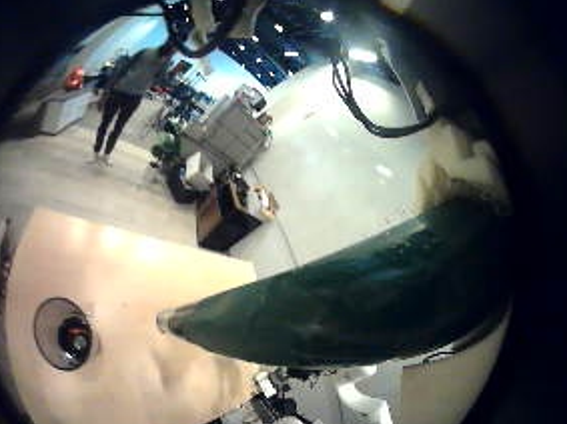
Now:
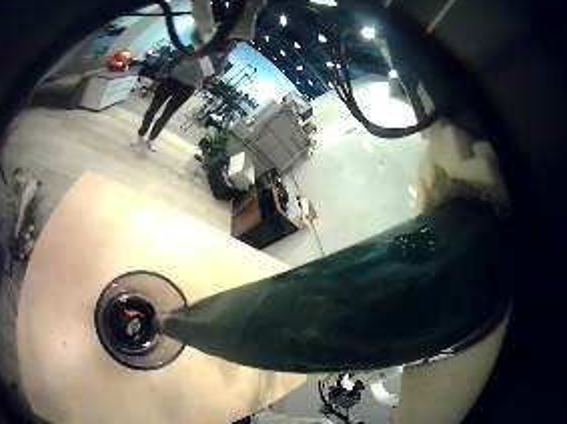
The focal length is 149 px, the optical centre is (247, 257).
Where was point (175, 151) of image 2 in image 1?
[132, 161]
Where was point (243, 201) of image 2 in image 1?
[205, 201]
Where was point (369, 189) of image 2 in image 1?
[329, 171]
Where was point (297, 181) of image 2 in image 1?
[256, 173]
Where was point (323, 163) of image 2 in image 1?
[282, 152]
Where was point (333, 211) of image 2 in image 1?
[294, 199]
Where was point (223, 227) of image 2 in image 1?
[187, 232]
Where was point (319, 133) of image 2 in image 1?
[275, 122]
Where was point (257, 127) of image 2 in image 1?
[210, 124]
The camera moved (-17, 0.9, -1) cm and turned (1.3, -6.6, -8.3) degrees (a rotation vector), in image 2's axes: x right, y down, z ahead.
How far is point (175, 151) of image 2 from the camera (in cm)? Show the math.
Same point in image 1: (132, 161)
Lens distortion: too large to triangulate
Depth by eye ≈ 165.5 cm
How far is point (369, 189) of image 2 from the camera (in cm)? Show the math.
Same point in image 1: (329, 171)
Lens distortion: too large to triangulate
Depth by eye ≈ 115.3 cm
